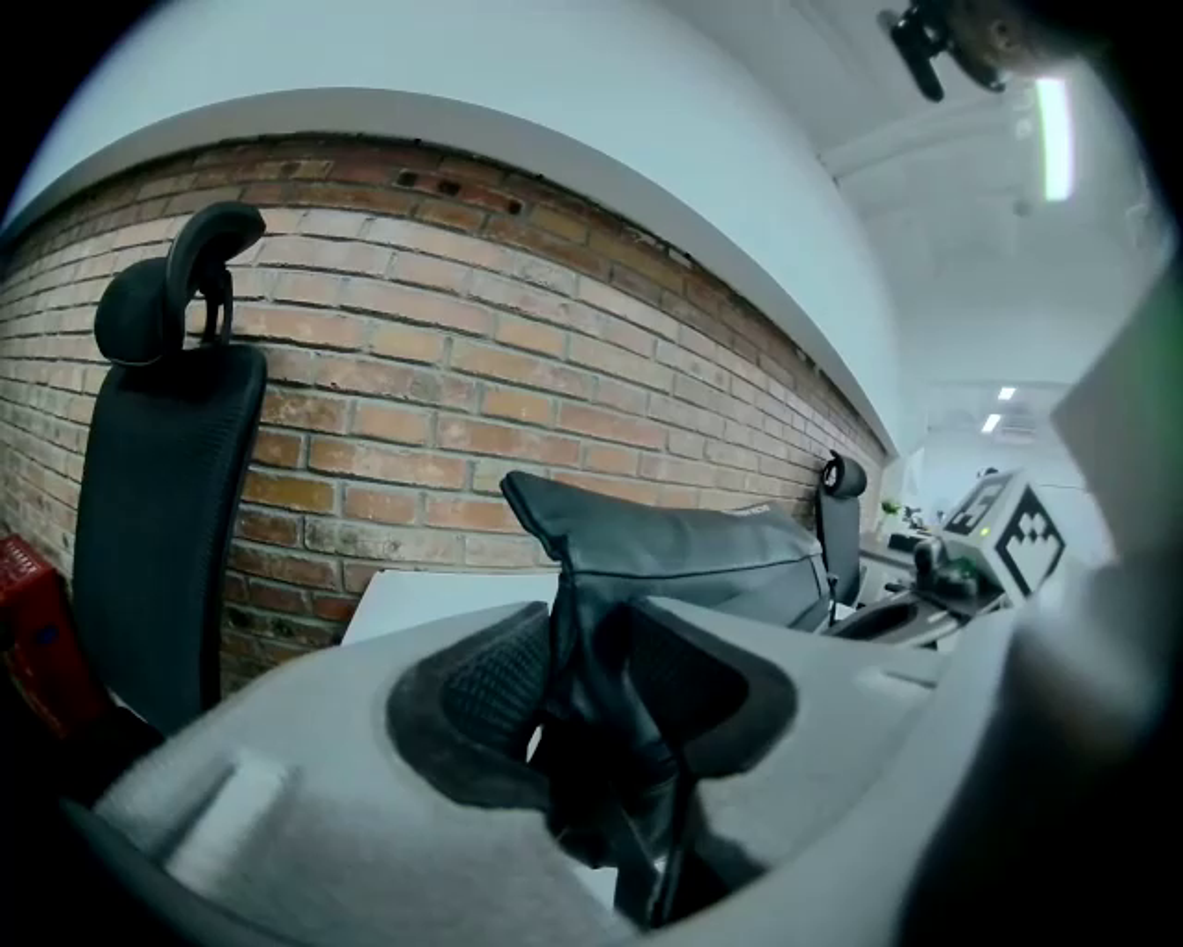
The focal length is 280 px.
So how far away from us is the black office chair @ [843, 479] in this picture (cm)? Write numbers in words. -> Seventy-eight centimetres.
